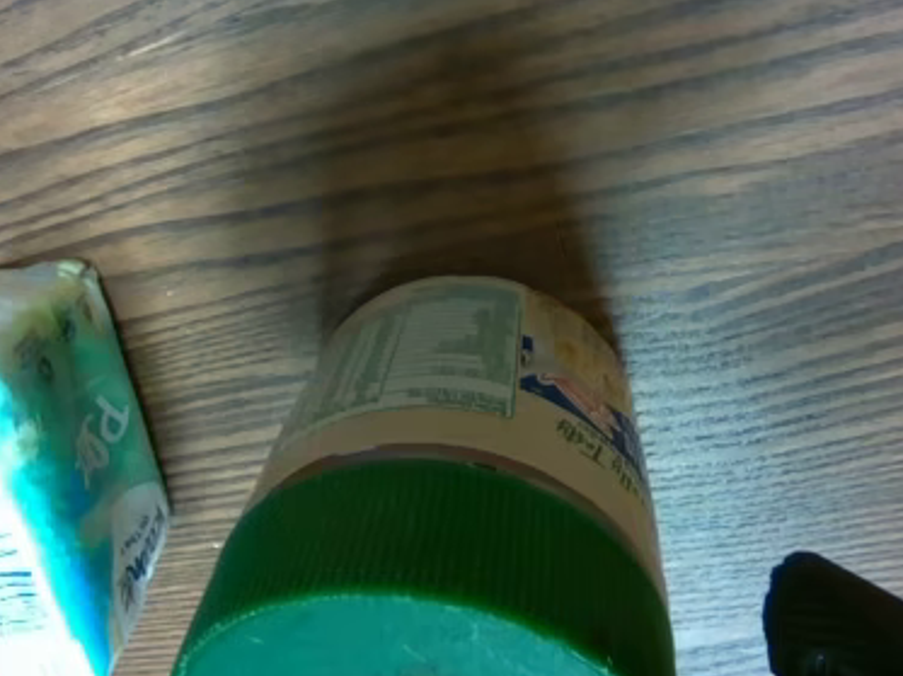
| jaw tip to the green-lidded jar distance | 1.7 cm. |
